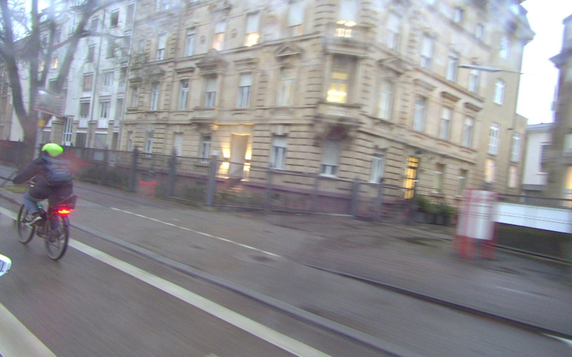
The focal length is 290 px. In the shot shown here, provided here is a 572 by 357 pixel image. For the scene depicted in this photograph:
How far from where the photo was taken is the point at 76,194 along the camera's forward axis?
14.9 ft

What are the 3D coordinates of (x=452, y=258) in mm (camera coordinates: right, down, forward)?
(4262, 1788, 7575)

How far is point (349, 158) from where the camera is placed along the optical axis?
1601cm

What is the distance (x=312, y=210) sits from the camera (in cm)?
1471

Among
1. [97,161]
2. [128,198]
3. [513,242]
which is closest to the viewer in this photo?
[513,242]

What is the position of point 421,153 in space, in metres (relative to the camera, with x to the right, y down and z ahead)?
(8.60, -2.02, 18.90)

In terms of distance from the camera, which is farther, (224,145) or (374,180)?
(224,145)

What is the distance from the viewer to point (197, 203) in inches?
467

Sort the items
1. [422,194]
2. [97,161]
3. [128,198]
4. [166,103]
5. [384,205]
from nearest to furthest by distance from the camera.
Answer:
[128,198]
[384,205]
[97,161]
[422,194]
[166,103]

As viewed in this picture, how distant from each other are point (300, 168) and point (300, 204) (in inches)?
108

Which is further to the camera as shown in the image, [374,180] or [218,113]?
[218,113]

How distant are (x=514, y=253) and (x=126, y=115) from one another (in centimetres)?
2801

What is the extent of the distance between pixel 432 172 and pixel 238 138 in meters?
13.3

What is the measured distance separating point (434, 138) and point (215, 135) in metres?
14.7

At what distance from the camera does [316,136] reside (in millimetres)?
15518

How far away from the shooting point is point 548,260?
28.0 ft

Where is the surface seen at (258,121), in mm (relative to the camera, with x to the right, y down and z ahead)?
(-1735, -3746, 17669)

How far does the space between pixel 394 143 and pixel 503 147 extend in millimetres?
13636

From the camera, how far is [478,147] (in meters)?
22.7

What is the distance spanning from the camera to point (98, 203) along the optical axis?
10.3m

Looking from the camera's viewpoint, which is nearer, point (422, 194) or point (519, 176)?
point (422, 194)

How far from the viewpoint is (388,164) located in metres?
17.3

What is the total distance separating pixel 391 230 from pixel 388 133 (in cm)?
728
